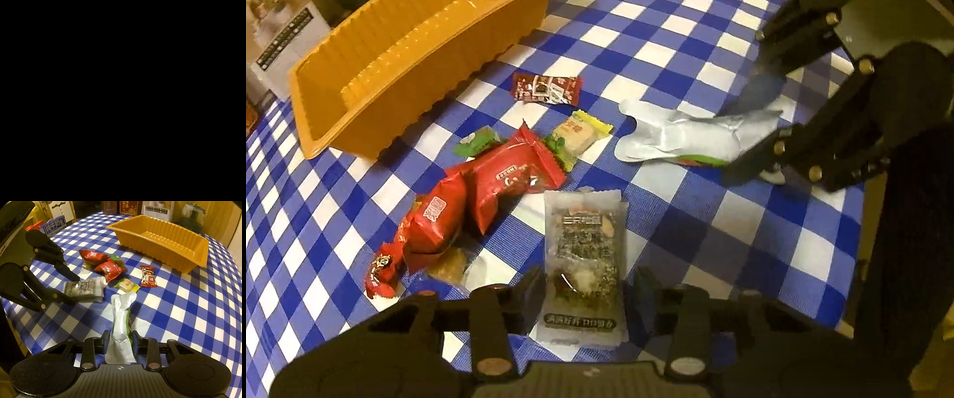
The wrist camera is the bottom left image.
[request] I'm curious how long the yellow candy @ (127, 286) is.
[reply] Maybe 4.2cm.
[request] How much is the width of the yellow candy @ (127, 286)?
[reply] Around 2.5cm, I'd say.
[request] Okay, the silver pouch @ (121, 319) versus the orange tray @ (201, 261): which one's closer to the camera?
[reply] The silver pouch is closest.
